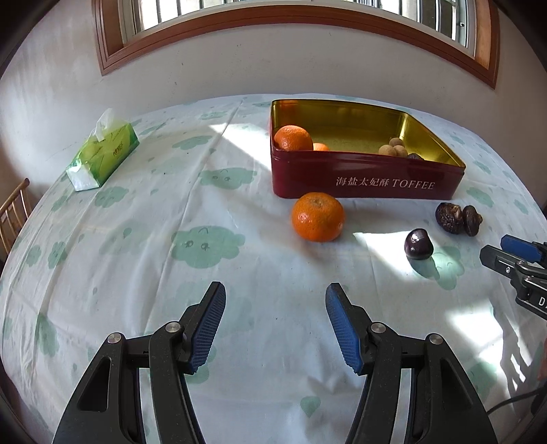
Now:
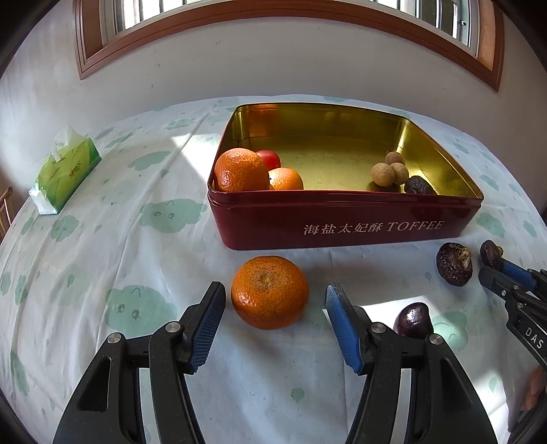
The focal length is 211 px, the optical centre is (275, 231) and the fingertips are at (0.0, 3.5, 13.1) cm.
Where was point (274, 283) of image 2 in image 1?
[324, 204]
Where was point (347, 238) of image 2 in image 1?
[365, 191]
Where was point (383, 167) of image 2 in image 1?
[387, 147]
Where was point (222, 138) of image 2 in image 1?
[271, 122]
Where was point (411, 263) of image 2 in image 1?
[412, 212]
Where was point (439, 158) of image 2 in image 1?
[433, 143]
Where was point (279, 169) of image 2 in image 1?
[315, 143]
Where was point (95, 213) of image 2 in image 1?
[147, 182]
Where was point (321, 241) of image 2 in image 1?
[347, 193]
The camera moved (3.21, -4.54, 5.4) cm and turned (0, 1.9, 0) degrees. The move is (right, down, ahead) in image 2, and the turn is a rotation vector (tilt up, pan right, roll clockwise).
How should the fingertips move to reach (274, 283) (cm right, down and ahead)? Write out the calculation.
In image 1: (324, 204)
Lens distortion: small
Without the rotation = (324, 204) rotated by (0, -1.9, 0) degrees = (317, 204)
Shift in y = 204 - 283 = -79 px
Pixels from centre = 204 - 231 = -27 px
Depth = (focal length * move down - pixels from centre * move ahead) / shift = (211 * (-4.54) - (-27) * 5.4) / (-79) = (-957.94 - (-145.8)) / (-79) = -812.14 / (-79) = 10.3 cm
Right of the camera = (x - centre x) * depth / focal length = (274 - 275) * 10.3 / 211 = 0.0 cm
Down from the camera = (y - centre y) * depth / focal length = (283 - 231) * 10.3 / 211 = 2.5 cm
From the fingertips = (right, down, depth) - fingertips = (0.0, 2.5, 10.3) - (0.0, 3.5, 13.1) = (0.0, -1.0, -2.8) cm
Between the fingers? maybe
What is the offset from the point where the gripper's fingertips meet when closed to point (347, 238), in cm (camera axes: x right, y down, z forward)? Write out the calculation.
In image 1: (365, 191)
Lens distortion: too large to triangulate
Depth ~ 14.3 cm
Right of the camera ~ 5.1 cm
Down from the camera ~ 0.5 cm
From the fingertips = (right, down, depth) - fingertips = (5.1, 0.5, 14.3) - (0.0, 3.5, 13.1) = (5.1, -3.0, 1.2) cm
Between the fingers? no
